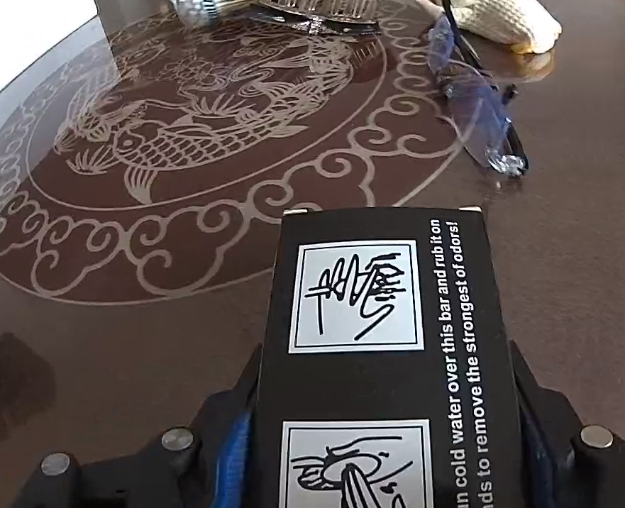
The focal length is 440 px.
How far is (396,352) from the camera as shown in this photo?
0.094 meters

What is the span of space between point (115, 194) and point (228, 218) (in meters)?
0.069

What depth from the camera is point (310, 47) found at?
25.7 centimetres

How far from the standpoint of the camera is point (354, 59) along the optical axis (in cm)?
24.0

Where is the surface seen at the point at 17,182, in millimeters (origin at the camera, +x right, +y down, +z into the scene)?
(-187, -42, 225)

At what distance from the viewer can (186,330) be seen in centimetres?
14.5

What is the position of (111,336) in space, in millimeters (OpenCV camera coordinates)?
(-75, 30, 148)

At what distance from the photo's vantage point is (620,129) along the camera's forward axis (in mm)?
174

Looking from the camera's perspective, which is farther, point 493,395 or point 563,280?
point 563,280

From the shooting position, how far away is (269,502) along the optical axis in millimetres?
79

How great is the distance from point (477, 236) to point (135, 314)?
4.75 inches

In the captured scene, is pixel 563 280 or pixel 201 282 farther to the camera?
pixel 201 282

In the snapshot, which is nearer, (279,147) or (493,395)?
(493,395)

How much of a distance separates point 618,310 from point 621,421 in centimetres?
4.0

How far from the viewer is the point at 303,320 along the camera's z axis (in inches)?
4.05

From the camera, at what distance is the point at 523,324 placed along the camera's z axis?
12.5 cm

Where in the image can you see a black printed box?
(382, 392)

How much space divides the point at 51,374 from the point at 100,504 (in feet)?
0.307
